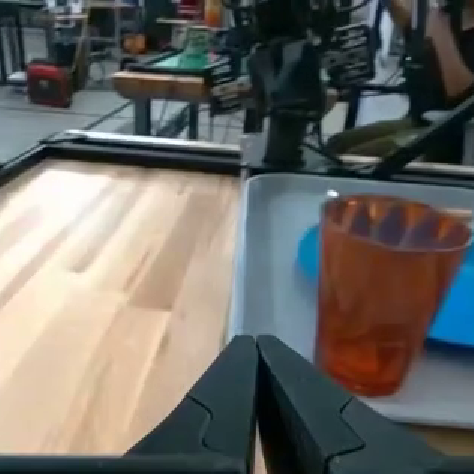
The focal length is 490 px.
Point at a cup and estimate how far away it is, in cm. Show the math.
Pixel: (377, 321)
Endpoints: (319, 266), (434, 317)
Size in pixels = √((434 - 319)² + (317 - 266)²) = 126 px
Physical size ≈ 7.7 cm
Distance from the camera = focal length × physical size / size in pixels = 490 × 7.7 / 126 = 29.9 cm
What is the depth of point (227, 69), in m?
0.547
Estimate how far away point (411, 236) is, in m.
0.328
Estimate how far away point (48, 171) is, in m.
0.705
